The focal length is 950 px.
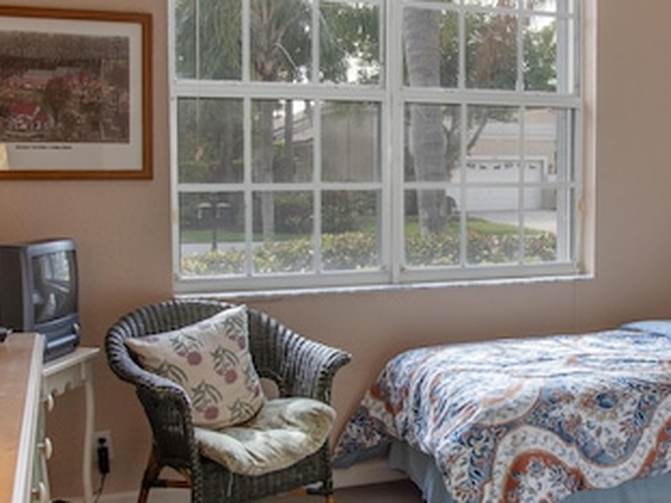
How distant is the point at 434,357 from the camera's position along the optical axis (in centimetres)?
369

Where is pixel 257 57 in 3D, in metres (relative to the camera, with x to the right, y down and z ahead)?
(-0.31, -0.80, 3.97)

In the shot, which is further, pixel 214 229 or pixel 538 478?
pixel 214 229

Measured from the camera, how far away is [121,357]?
10.7 feet

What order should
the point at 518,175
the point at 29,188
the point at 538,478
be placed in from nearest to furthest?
the point at 538,478
the point at 29,188
the point at 518,175

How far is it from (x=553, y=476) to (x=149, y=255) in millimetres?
1753

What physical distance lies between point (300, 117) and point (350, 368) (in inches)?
42.2

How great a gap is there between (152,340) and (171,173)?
729 millimetres

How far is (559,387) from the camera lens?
319 cm

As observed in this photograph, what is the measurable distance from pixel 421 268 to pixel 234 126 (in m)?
1.01

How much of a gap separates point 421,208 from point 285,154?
648 mm

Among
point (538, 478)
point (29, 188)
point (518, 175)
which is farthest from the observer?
point (518, 175)

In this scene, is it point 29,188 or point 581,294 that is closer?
point 29,188

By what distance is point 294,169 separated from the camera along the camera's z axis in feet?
13.3

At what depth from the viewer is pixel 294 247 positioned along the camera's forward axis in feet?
13.4

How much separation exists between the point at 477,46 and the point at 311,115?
84 cm

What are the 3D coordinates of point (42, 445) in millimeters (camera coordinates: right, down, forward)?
(-675, 452, 2325)

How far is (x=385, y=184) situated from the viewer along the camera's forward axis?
4.13 m

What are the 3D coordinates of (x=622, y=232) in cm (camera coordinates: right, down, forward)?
(137, -9, 440)

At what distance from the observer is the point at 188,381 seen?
3.36 meters

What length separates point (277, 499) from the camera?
384 cm

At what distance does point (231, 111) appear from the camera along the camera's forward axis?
3963mm

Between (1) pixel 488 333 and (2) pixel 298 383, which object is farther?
(1) pixel 488 333
